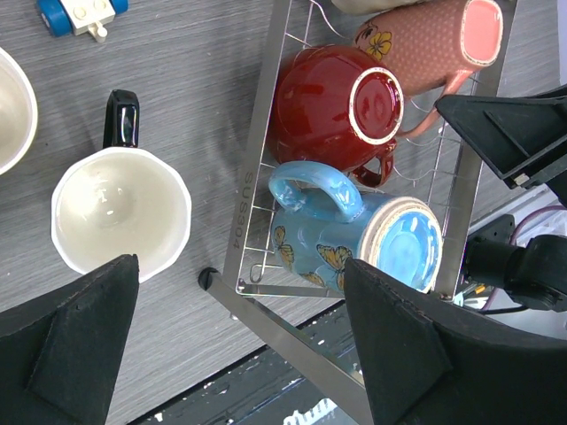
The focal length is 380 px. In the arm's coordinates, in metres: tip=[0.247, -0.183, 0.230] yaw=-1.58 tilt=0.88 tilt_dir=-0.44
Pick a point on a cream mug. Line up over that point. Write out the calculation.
Cream mug: pixel (122, 199)
Going straight down, the gripper lands at: (160, 225)
Error right in the picture ≈ -0.014 m
Error up in the picture ≈ 0.015 m
Picture right, in the arm's axes = (cos(yaw), sin(yaw)) = (cos(-1.58), sin(-1.58)) = (-0.009, -1.000)
Picture up, in the arm's axes = (-sin(yaw), cos(yaw)) = (1.000, -0.009)
Move = error right × picture right + error up × picture up = -0.014 × (-0.009, -1.000) + 0.015 × (1.000, -0.009) = (0.015, 0.014) m
Goal = tip + move = (0.247, -0.183) + (0.015, 0.014) = (0.262, -0.169) m
Distance to move = √(0.015² + 0.014²) = 0.021 m
Lined up before the move (within 0.02 m)? 0.021 ≥ 0.02, so no
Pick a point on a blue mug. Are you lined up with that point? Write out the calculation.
Blue mug: pixel (336, 225)
Going straight down, the gripper lands at: (160, 225)
Error right in the picture ≈ 0.118 m
Error up in the picture ≈ -0.002 m
Picture right, in the arm's axes = (cos(yaw), sin(yaw)) = (cos(-1.58), sin(-1.58)) = (-0.009, -1.000)
Picture up, in the arm's axes = (-sin(yaw), cos(yaw)) = (1.000, -0.009)
Move = error right × picture right + error up × picture up = 0.118 × (-0.009, -1.000) + (-0.002) × (1.000, -0.009) = (-0.003, -0.118) m
Goal = tip + move = (0.247, -0.183) + (-0.003, -0.118) = (0.244, -0.301) m
Distance to move = √((-0.003)² + (-0.118)²) = 0.118 m
Lined up (within 0.02 m)? 0.118 ≥ 0.02, so no
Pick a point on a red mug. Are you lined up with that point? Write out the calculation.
Red mug: pixel (336, 117)
Going straight down, the gripper lands at: (160, 225)
Error right in the picture ≈ 0.122 m
Error up in the picture ≈ 0.076 m
Picture right, in the arm's axes = (cos(yaw), sin(yaw)) = (cos(-1.58), sin(-1.58)) = (-0.009, -1.000)
Picture up, in the arm's axes = (-sin(yaw), cos(yaw)) = (1.000, -0.009)
Move = error right × picture right + error up × picture up = 0.122 × (-0.009, -1.000) + 0.076 × (1.000, -0.009) = (0.075, -0.123) m
Goal = tip + move = (0.247, -0.183) + (0.075, -0.123) = (0.322, -0.306) m
Distance to move = √(0.075² + (-0.123)²) = 0.144 m
Lined up (within 0.02 m)? 0.144 ≥ 0.02, so no
